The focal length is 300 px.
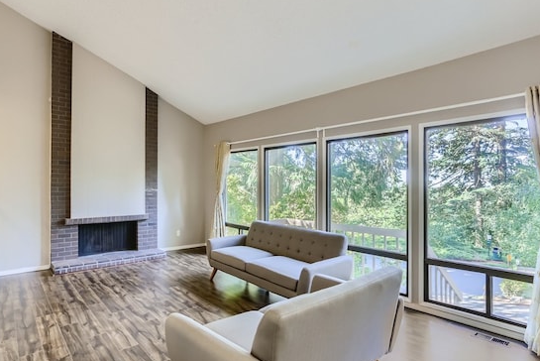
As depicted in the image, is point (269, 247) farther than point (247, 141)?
No

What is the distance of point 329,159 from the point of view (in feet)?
14.5

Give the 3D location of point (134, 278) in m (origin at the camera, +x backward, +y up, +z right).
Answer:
(-4.36, -1.43, -1.99)

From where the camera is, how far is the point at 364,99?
3920 millimetres

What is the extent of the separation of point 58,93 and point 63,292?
3.09 meters

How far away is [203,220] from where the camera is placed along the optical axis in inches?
266

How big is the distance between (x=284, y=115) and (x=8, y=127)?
13.8 ft

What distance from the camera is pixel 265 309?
7.39ft

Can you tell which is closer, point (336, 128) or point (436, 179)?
point (436, 179)

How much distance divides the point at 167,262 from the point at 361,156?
3671 mm

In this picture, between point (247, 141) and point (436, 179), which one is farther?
point (247, 141)

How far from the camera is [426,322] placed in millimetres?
3130

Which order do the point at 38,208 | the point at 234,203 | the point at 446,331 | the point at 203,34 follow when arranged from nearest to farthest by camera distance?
1. the point at 446,331
2. the point at 203,34
3. the point at 38,208
4. the point at 234,203

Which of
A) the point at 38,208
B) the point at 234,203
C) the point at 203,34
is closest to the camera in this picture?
the point at 203,34

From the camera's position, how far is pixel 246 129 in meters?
5.65

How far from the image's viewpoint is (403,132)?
3646 mm

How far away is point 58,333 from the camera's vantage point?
107 inches

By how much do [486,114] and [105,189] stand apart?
5.50 metres

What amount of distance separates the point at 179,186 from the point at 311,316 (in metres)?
5.38

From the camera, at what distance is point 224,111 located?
227 inches

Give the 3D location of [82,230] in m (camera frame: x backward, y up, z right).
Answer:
(-5.14, -0.87, -3.25)

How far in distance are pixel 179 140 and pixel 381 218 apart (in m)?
4.37

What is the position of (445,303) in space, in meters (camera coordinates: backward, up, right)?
(-3.29, -1.31, 1.85)
